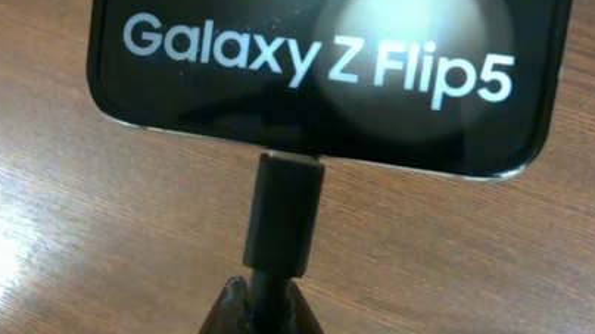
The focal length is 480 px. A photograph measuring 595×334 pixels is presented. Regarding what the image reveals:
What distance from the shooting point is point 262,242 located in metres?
0.080

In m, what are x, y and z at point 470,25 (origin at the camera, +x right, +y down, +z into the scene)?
(0.024, -0.020, 0.067)

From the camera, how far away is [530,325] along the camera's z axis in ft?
0.953

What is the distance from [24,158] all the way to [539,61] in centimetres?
35.8

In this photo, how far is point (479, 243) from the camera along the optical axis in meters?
0.294

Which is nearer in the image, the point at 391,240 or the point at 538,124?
the point at 538,124

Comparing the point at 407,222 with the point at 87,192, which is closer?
the point at 407,222

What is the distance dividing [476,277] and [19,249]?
309 millimetres

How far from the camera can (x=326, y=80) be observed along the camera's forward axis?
69 mm

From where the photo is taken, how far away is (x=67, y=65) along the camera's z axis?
0.333m

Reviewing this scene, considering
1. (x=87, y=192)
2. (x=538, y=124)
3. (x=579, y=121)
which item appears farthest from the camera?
(x=87, y=192)

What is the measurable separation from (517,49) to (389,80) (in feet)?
0.059

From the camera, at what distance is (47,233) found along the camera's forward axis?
13.18 inches

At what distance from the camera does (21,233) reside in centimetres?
33.8

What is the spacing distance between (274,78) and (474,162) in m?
0.031

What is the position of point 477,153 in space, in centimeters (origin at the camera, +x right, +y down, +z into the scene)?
(2.5, -0.2, 6.9)

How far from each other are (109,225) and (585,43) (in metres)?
0.323

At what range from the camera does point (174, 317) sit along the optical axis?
32.1cm

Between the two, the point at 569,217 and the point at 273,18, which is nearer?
the point at 273,18

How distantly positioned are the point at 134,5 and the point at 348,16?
0.032m

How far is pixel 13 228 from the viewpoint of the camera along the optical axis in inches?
13.33

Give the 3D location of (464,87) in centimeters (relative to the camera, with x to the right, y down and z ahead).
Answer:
(2.3, -1.1, 6.8)

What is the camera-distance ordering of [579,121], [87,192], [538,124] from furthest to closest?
[87,192] → [579,121] → [538,124]
